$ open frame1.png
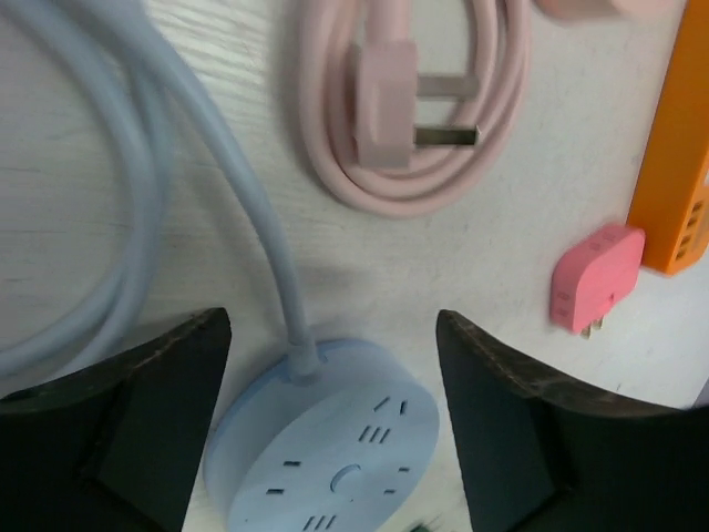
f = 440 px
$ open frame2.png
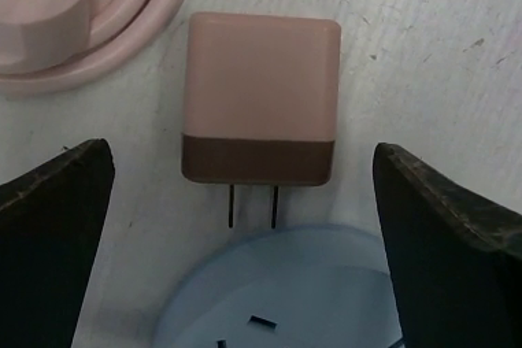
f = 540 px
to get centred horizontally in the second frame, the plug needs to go right.
